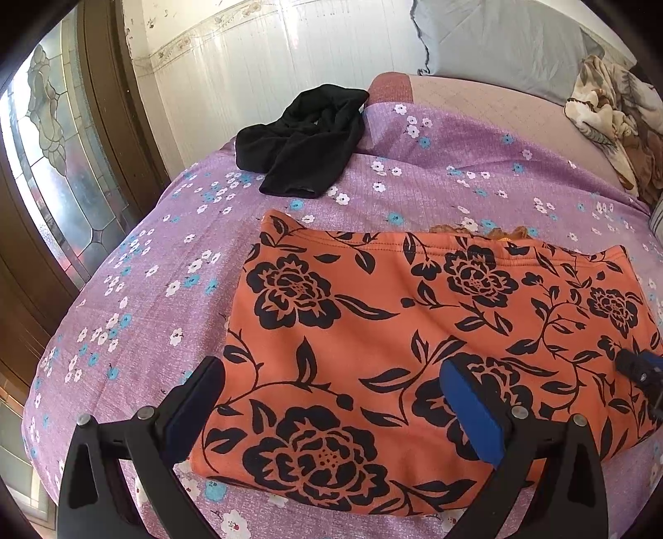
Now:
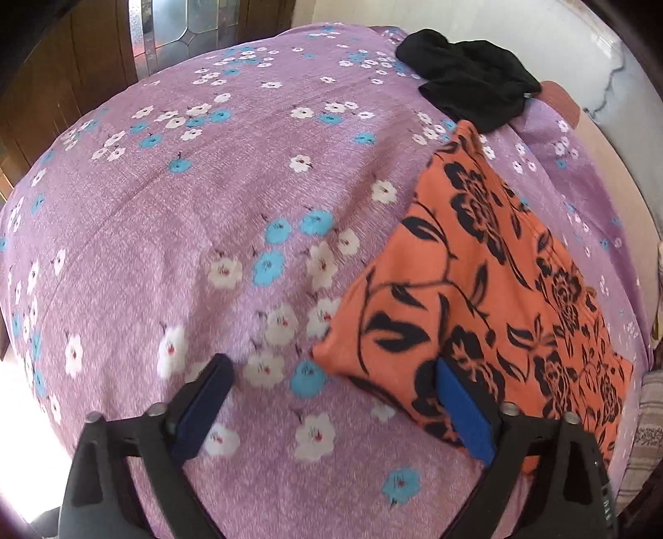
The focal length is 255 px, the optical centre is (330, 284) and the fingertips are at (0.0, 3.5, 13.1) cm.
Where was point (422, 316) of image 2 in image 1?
[240, 420]
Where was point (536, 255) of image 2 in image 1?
[409, 266]
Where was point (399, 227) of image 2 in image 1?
[223, 359]
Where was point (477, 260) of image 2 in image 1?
[293, 344]
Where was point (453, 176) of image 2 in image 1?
[255, 281]
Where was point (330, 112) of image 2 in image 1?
[191, 274]
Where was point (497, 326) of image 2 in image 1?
[347, 387]
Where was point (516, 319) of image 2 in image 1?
[370, 366]
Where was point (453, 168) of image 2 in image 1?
[255, 272]
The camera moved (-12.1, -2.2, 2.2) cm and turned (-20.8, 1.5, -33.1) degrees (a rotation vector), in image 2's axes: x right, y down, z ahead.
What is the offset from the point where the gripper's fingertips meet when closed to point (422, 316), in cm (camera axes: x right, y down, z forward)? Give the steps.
In image 1: (240, 420)
Lens distortion: too large to triangulate
Estimated depth ~ 11.4 cm
Right of the camera ~ 4.3 cm
Down from the camera ~ 1.5 cm
Offset = (right, down, depth) - fingertips = (4.3, 1.5, 11.4) - (0.0, 3.5, 13.1) = (4.3, -2.0, -1.7) cm
Between the fingers? no
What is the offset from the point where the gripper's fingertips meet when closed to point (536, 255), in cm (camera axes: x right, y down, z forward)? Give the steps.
In image 1: (409, 266)
Lens distortion: too large to triangulate
Estimated depth ~ 19.4 cm
Right of the camera ~ 20.9 cm
Down from the camera ~ -3.0 cm
Offset = (right, down, depth) - fingertips = (20.9, -3.0, 19.4) - (0.0, 3.5, 13.1) = (20.9, -6.5, 6.3) cm
Between the fingers? no
